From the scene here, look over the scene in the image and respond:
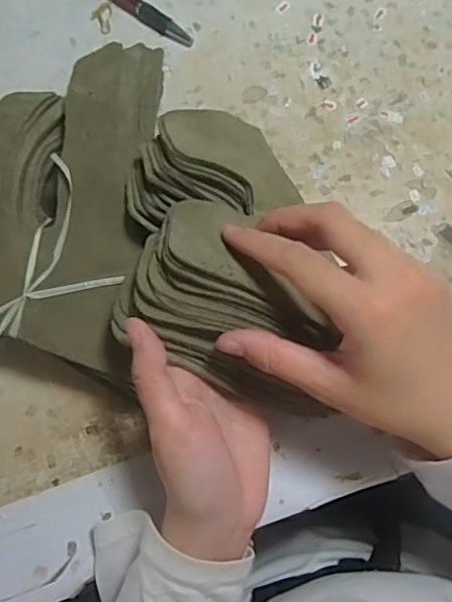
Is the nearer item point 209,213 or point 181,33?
point 209,213

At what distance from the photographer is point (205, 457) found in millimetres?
267

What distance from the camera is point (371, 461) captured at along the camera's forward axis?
324 millimetres

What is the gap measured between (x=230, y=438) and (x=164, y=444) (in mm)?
51

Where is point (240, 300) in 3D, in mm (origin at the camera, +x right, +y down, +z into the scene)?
(7, 0, 274)

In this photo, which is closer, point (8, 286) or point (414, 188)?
point (8, 286)

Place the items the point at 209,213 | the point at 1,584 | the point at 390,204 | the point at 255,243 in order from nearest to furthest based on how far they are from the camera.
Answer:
the point at 255,243 < the point at 209,213 < the point at 1,584 < the point at 390,204

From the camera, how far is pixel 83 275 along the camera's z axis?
314mm

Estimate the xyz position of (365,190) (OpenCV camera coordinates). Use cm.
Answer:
(9.0, -7.1, 36.8)

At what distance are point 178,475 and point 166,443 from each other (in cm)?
1.6

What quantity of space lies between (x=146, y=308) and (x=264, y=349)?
5.9 centimetres

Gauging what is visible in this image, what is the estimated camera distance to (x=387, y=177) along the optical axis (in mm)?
369

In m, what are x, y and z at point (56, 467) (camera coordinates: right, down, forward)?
(-0.098, 0.096, 0.336)

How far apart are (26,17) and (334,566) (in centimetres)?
43.1

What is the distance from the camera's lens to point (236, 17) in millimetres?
402

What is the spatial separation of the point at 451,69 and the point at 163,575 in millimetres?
357

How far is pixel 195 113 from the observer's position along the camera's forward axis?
0.322m

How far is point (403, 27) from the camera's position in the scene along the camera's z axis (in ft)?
1.296

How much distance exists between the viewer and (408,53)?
0.390m

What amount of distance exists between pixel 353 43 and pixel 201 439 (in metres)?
0.290

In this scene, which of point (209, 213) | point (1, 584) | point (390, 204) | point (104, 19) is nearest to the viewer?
point (209, 213)

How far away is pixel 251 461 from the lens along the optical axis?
0.300 m
